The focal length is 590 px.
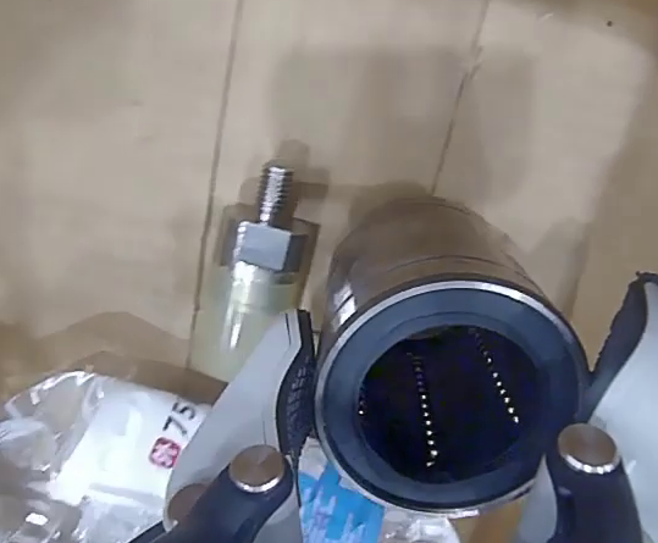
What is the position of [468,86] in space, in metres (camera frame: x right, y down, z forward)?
(0.037, -0.049, 0.160)

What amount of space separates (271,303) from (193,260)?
1.22 inches

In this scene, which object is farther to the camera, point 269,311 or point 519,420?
point 269,311

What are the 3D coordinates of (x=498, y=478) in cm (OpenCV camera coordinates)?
(3.4, 4.4, 11.9)

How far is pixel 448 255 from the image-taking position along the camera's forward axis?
0.365 feet

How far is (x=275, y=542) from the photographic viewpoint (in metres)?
0.090

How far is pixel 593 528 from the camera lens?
0.071 meters

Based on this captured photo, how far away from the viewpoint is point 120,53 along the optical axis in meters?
0.162

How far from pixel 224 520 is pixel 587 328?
0.140 meters

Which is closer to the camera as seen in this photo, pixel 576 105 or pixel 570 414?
pixel 570 414

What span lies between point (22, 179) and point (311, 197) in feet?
0.278

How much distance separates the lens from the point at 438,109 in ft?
0.534

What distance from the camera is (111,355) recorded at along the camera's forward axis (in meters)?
0.193

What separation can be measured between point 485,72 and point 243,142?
0.070 metres

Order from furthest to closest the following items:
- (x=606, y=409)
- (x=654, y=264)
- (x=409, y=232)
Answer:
1. (x=654, y=264)
2. (x=409, y=232)
3. (x=606, y=409)

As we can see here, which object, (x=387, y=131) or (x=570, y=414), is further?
(x=387, y=131)

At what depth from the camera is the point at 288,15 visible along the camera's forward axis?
15.6 centimetres

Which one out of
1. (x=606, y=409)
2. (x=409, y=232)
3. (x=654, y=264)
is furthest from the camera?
(x=654, y=264)

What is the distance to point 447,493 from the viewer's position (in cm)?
12.2

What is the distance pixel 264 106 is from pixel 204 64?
2.0 centimetres

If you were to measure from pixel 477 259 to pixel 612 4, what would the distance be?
90 mm

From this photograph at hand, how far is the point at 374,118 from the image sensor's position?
165 mm

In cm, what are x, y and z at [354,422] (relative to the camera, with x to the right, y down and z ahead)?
(0.4, 3.0, 11.2)
